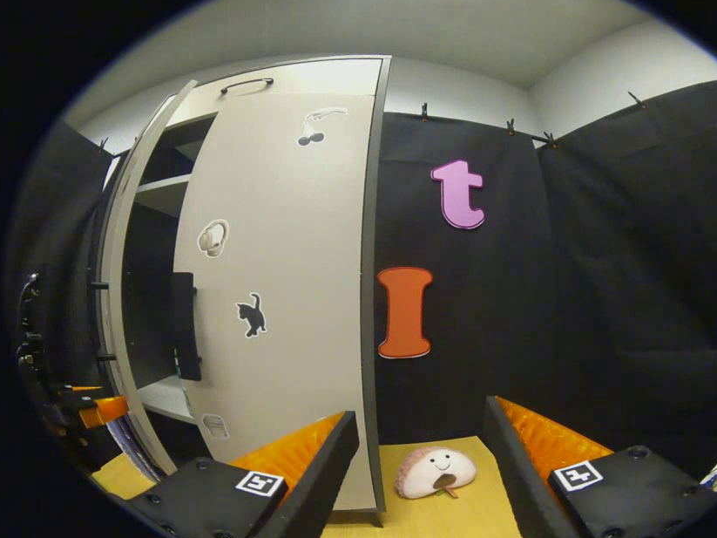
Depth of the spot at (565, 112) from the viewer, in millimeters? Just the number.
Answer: 1319
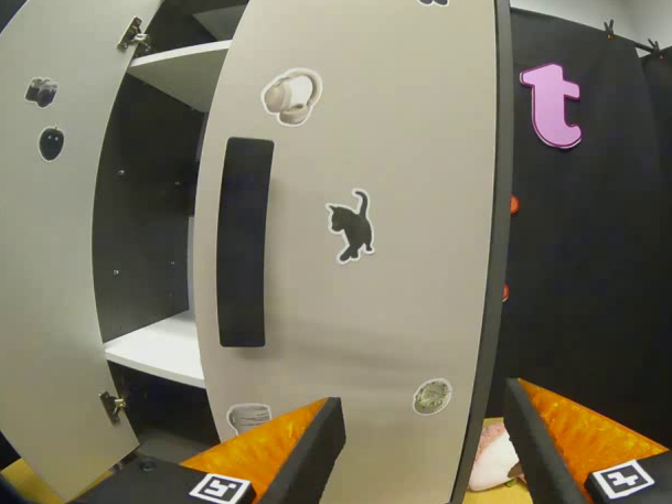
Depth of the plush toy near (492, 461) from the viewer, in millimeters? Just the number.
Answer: 527
